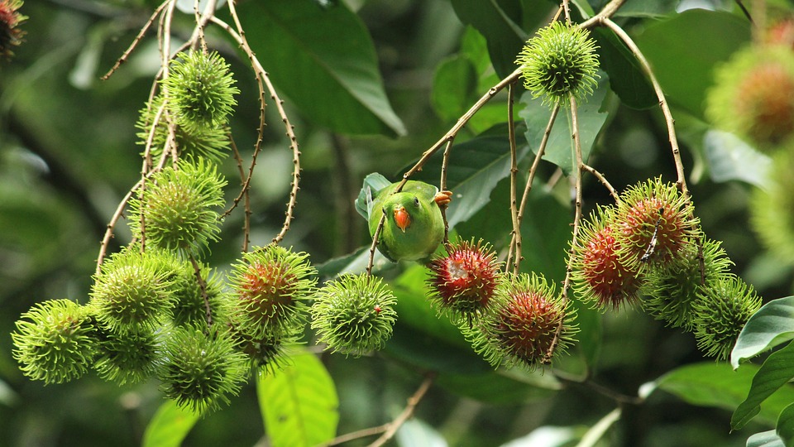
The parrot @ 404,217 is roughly 4 cm across.
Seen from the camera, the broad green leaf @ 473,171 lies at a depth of 77 cm.
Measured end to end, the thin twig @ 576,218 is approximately 13 cm.
